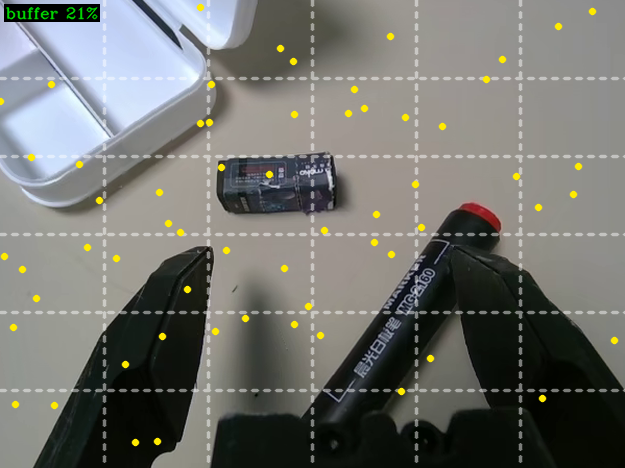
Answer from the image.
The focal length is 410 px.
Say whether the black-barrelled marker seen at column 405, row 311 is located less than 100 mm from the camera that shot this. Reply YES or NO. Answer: NO
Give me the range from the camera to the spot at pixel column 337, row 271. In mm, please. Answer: about 144 mm
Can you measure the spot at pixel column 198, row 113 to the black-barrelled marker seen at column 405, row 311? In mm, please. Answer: about 112 mm
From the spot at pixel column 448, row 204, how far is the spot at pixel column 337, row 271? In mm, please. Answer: about 49 mm
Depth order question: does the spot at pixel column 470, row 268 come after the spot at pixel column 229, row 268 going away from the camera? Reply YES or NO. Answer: NO
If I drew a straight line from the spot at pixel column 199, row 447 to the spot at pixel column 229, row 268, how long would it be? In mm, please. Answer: about 57 mm
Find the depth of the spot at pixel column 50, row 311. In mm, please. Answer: about 138 mm
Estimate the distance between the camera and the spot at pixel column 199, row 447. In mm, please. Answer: about 122 mm
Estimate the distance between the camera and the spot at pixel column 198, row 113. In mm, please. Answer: about 166 mm
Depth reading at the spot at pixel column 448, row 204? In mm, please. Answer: about 153 mm
